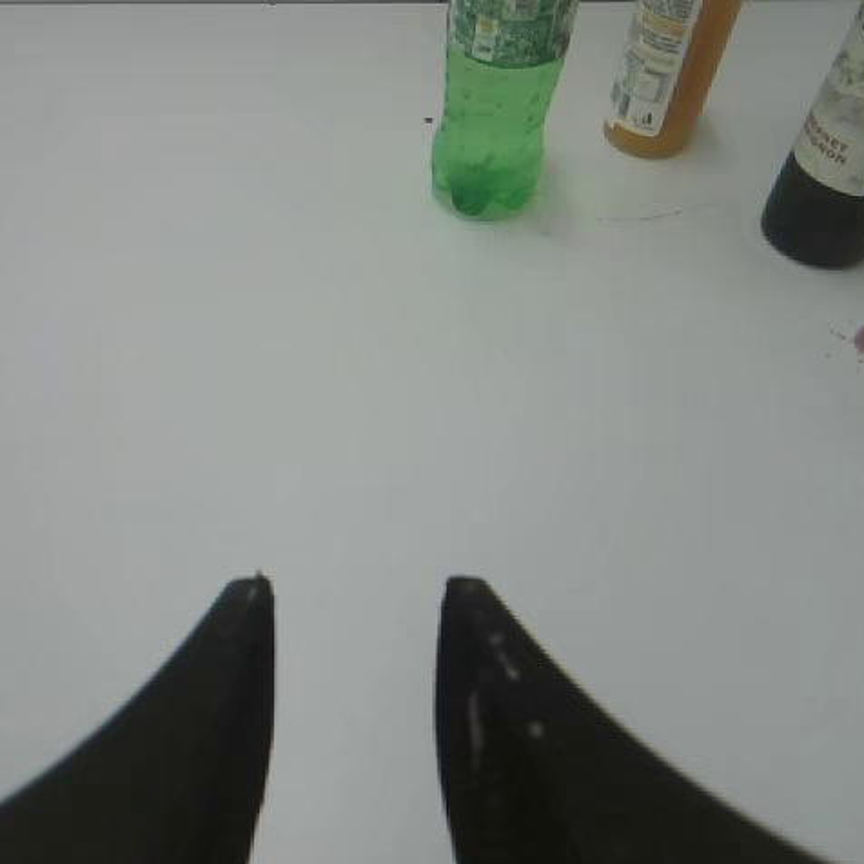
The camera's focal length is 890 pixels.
Based on this wrist cam shot, is the white label seen at (663, 31) left of where the TCP is now?
(A) Yes (B) No
-> B
up or down in the cam view to aim at the white label seen at (663, 31)
(A) down (B) up
-> B
Distance between end-effector fingertips and the bottle seen at (505, 44)?
(A) 33.1 centimeters (B) 19.5 centimeters (C) 11.5 centimeters
-> A
Along the approach direction, how far must the gripper still advance to reach the white label seen at (663, 31)?
(A) 54.0 centimeters (B) 37.9 centimeters
-> B
